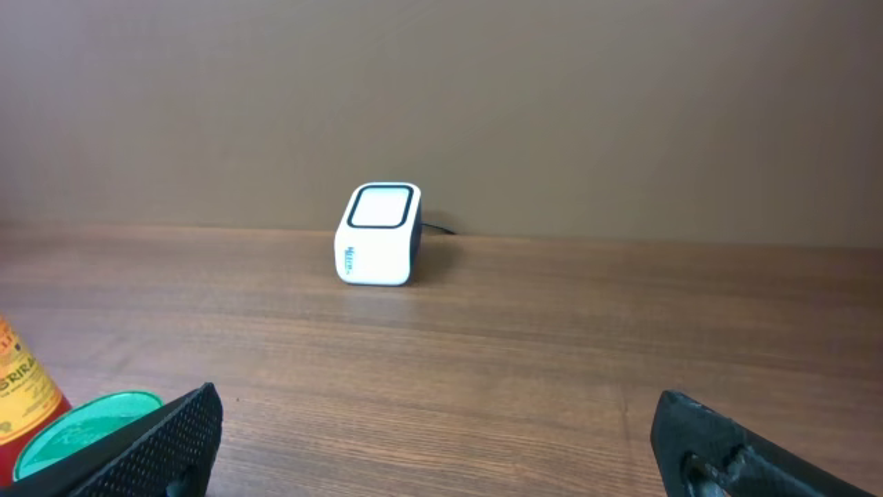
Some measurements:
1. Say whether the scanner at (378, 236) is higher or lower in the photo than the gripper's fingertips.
higher
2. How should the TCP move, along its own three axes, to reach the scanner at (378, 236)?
left 7.0 cm, down 13.0 cm and forward 39.7 cm
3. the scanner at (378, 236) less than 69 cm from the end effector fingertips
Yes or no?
yes
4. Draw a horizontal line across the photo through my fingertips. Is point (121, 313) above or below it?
above
